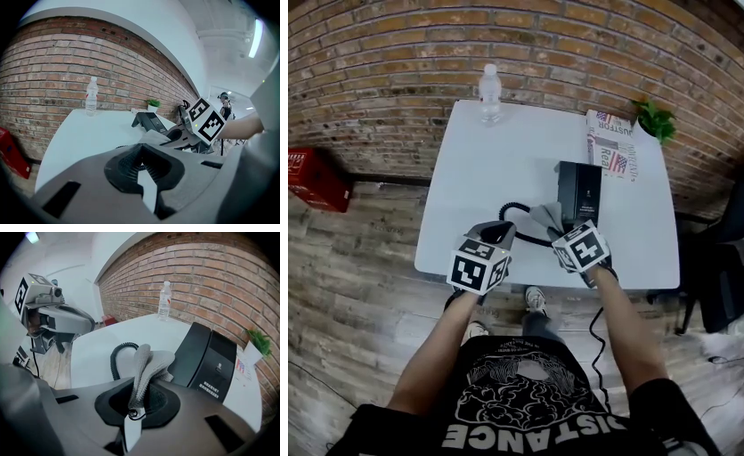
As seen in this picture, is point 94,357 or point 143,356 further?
point 94,357

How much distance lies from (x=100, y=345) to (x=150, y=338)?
0.617 ft

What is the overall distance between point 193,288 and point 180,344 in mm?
360

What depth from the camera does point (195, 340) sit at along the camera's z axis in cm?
11.5

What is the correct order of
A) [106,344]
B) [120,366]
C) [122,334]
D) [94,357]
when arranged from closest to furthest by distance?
[120,366], [94,357], [106,344], [122,334]

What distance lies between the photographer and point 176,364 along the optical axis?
0.345 ft

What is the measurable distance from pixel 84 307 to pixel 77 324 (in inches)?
105.91

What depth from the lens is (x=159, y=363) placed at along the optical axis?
10.5 cm

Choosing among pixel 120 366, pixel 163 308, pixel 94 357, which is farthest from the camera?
pixel 163 308

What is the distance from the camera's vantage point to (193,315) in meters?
0.338

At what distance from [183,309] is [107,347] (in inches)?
19.00

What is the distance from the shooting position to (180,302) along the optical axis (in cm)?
36.3

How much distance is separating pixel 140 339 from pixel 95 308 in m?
2.605

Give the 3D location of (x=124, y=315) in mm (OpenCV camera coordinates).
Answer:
(-254, -453, 1029)

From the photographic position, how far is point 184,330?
1.051 ft

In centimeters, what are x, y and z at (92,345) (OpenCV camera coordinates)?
(-18.3, 0.7, 22.9)

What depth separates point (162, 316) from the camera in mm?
391

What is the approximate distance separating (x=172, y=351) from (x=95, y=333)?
0.341 m

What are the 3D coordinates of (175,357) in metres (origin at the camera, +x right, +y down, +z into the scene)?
(0.064, 0.023, 0.114)

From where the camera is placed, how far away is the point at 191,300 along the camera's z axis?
30.8 cm

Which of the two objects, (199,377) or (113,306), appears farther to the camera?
(113,306)

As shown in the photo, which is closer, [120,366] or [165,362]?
[165,362]

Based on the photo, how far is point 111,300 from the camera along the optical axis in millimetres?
1194
